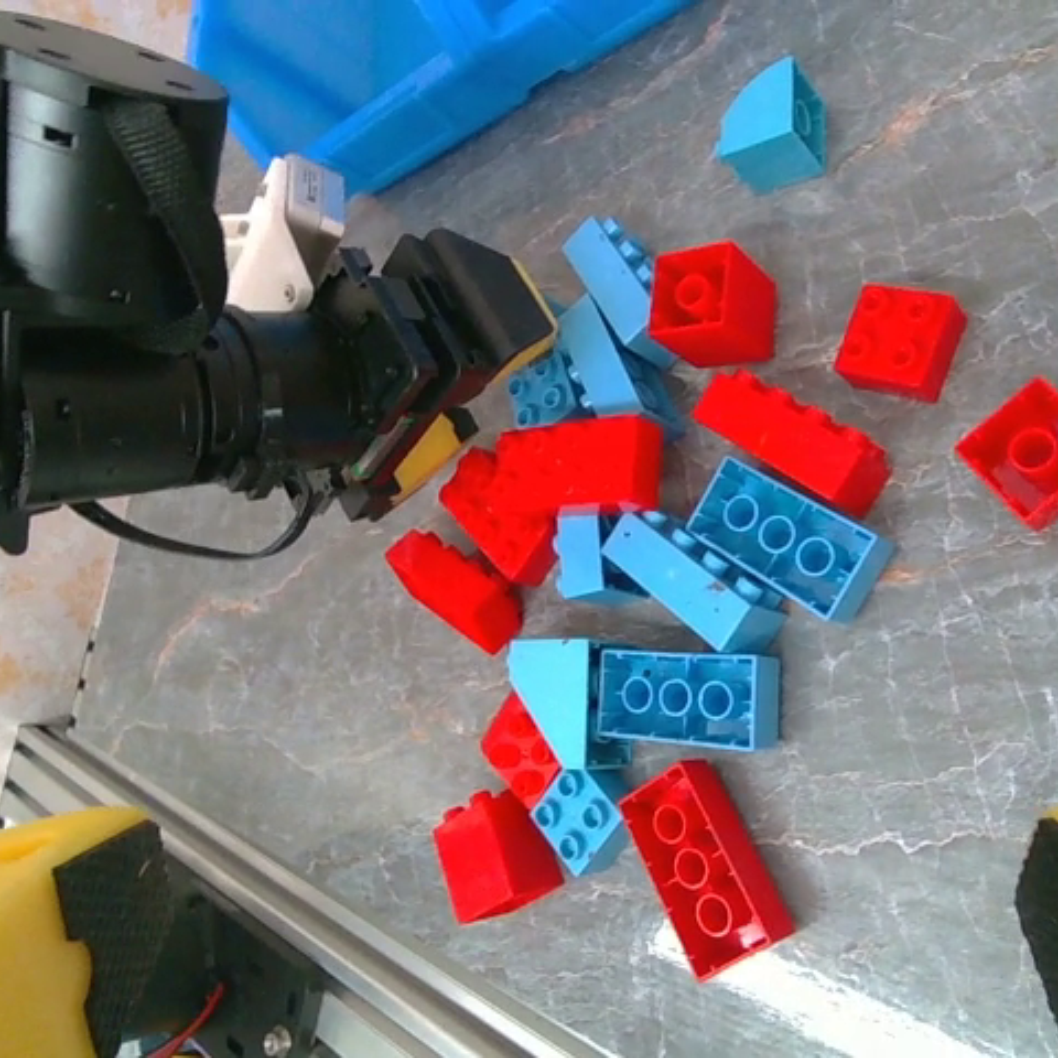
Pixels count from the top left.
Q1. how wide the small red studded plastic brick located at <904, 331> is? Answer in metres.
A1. 0.034

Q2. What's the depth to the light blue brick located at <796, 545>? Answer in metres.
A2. 0.290

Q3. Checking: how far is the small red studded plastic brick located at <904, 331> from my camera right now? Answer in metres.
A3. 0.282

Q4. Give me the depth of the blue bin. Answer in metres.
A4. 0.493

